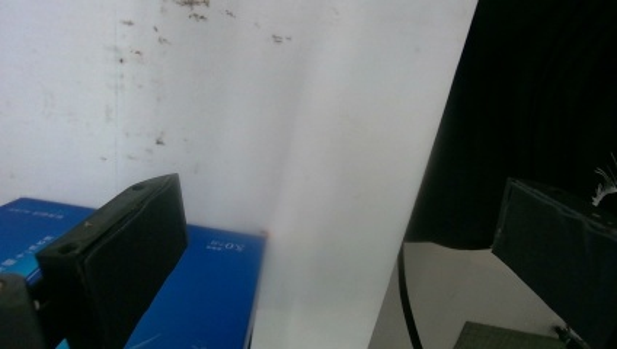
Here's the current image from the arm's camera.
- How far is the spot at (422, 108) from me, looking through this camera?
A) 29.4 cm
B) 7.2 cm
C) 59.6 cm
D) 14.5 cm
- A
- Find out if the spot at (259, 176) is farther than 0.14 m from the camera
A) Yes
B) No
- A
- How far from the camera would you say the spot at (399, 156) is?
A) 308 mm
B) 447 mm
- A
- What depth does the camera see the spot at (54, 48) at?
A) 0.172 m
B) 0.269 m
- B
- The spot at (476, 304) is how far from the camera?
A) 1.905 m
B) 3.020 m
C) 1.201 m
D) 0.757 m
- C
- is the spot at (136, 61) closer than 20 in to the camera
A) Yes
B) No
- A
